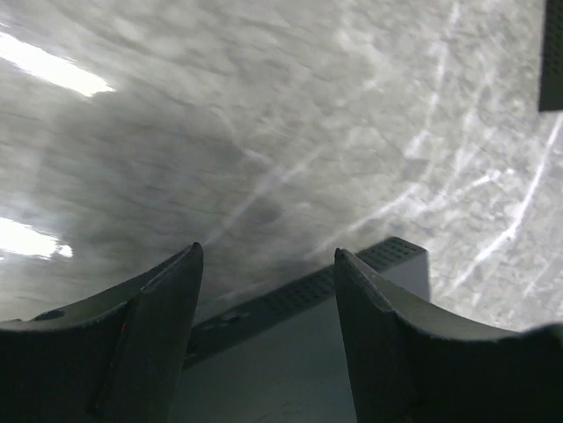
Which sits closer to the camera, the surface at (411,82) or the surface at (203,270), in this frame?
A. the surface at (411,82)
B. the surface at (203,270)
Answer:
B
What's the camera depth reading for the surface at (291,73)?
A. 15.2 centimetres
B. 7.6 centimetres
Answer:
A
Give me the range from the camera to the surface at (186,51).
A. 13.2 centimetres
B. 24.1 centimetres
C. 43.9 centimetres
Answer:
A
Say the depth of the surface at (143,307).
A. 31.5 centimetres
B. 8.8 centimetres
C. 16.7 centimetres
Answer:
B
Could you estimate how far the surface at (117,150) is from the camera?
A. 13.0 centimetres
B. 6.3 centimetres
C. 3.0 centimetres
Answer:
A
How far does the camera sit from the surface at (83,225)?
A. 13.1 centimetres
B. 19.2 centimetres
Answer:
A
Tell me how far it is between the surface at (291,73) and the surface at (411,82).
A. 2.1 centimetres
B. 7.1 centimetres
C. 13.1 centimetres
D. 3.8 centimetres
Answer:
B
